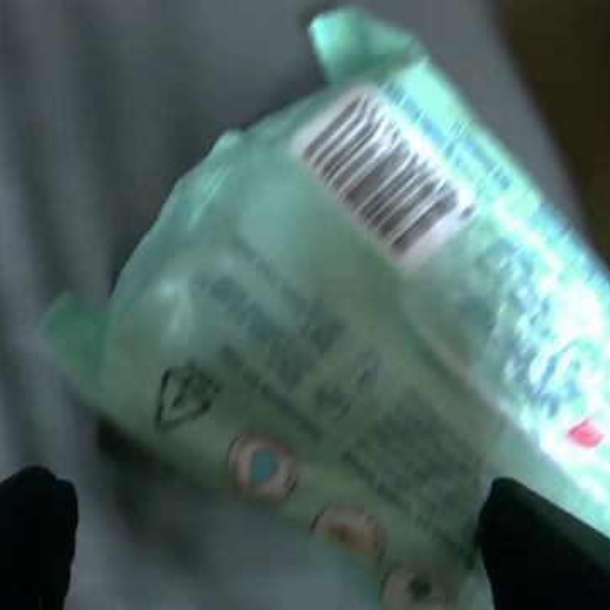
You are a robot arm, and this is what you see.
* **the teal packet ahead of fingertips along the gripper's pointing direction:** 0.8 cm.
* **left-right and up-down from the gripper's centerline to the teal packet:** Right: 1.7 cm / up: 2.7 cm.
